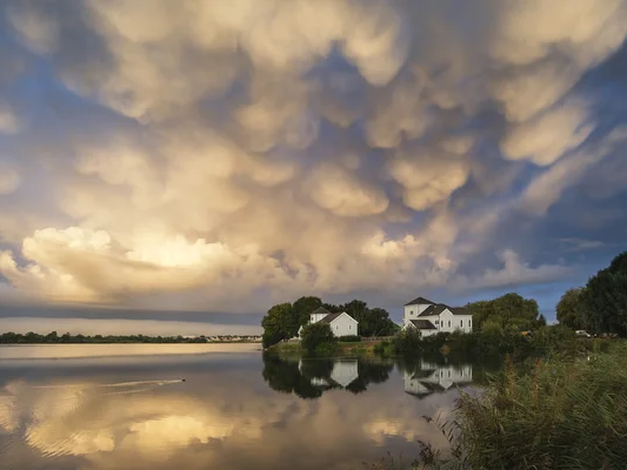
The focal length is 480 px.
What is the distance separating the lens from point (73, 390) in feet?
108

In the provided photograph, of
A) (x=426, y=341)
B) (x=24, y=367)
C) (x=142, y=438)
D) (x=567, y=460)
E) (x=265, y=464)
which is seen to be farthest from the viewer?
(x=426, y=341)

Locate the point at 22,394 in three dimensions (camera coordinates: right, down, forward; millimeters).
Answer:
(-18695, 10262, 30652)

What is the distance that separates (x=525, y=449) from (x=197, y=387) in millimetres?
29585

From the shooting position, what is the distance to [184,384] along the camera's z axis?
120 ft

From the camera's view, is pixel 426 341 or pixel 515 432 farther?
pixel 426 341

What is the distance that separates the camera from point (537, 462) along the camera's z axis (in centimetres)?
891

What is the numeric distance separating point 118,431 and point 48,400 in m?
12.0

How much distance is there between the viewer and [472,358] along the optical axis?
202ft

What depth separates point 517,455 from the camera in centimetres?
924

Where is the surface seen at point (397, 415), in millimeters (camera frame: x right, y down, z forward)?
(3827, 8303, 22381)

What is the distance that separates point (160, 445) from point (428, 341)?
214 ft

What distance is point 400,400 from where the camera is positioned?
27444mm

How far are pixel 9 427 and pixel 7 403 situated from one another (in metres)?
7.77

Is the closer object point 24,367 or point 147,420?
point 147,420

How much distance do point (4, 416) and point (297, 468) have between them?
1645 centimetres

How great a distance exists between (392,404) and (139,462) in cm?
1457

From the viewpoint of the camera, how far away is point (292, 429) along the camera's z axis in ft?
64.6

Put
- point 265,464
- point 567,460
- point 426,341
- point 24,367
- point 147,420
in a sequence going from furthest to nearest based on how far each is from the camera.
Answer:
point 426,341 > point 24,367 > point 147,420 > point 265,464 > point 567,460

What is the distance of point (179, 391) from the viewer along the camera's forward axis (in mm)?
32131

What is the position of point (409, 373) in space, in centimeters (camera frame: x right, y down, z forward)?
(874, 1257, 4429)

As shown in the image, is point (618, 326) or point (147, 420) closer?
point (147, 420)

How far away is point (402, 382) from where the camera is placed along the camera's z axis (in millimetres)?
36827
